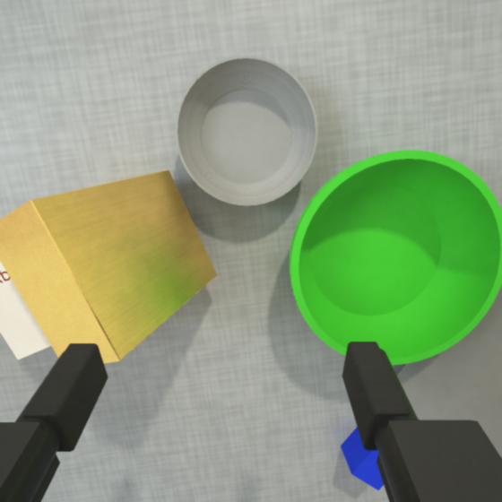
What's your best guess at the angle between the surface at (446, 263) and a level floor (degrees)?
49 deg

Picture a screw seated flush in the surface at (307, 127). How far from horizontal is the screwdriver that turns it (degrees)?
35 deg

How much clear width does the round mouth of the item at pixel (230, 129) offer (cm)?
8cm

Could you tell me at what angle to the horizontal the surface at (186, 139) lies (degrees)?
54 deg

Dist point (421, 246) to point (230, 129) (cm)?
16cm

